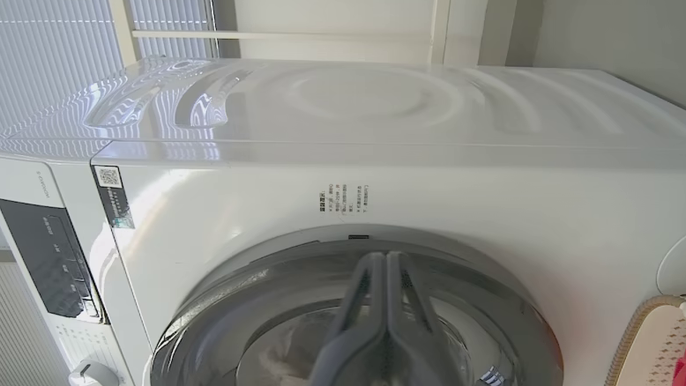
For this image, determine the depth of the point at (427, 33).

101.0 centimeters

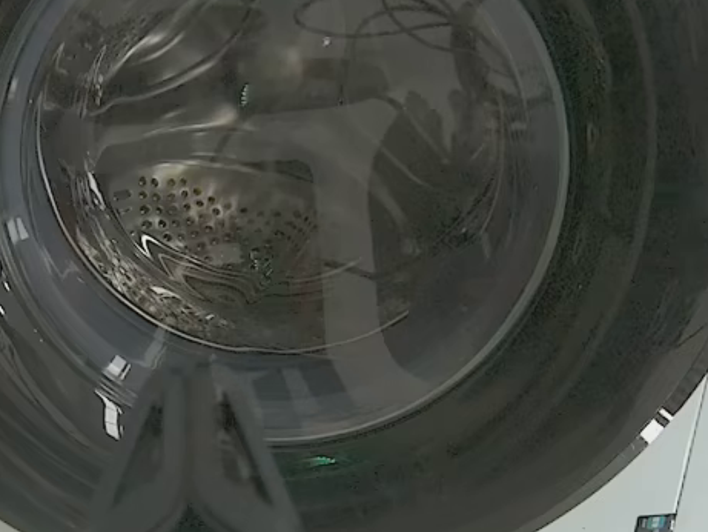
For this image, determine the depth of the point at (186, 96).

36.5 centimeters

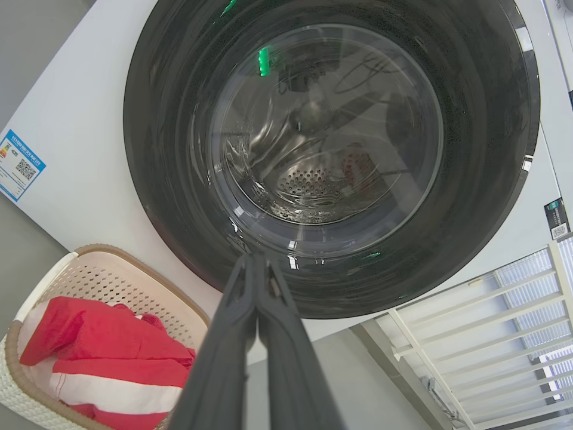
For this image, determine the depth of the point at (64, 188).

38.3 centimeters

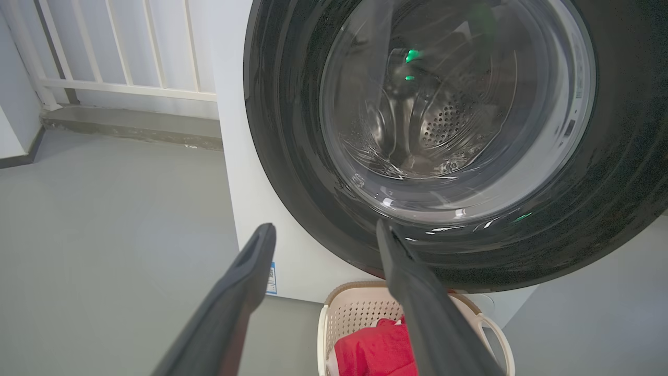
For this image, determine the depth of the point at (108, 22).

95.0 centimeters

